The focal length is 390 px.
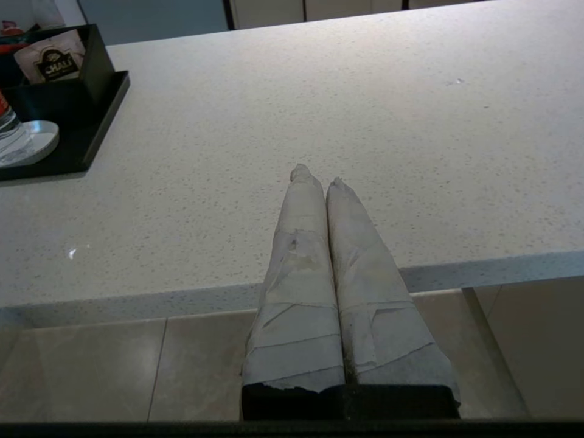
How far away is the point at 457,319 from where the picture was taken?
1.214 meters

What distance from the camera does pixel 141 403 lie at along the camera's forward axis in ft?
3.750

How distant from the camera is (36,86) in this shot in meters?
0.482

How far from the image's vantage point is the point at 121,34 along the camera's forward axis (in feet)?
6.207

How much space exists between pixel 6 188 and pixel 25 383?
3.577ft

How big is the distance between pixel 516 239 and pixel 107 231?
35.1 centimetres

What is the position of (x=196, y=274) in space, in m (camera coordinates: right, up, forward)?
(-0.077, -0.045, 0.316)

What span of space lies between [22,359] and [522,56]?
5.088 feet

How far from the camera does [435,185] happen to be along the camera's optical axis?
358mm

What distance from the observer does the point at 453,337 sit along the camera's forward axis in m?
1.174

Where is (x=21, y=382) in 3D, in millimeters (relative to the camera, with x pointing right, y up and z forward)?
(-846, -511, 1210)

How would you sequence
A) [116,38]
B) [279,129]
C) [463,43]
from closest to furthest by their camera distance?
[279,129]
[463,43]
[116,38]

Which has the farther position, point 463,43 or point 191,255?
point 463,43

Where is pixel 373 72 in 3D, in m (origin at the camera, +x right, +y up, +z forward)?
(0.110, 0.197, 0.528)

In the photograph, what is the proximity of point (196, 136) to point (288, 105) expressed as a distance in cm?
12.0

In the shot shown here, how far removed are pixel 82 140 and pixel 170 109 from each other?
11.5 centimetres

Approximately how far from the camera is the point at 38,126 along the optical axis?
47.6cm

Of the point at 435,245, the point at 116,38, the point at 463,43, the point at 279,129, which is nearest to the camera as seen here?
the point at 435,245

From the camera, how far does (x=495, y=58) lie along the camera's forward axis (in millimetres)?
517

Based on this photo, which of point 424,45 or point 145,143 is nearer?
point 145,143

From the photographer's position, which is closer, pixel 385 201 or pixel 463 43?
pixel 385 201

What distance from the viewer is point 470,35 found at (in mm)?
575

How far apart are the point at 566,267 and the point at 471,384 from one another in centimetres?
92.2
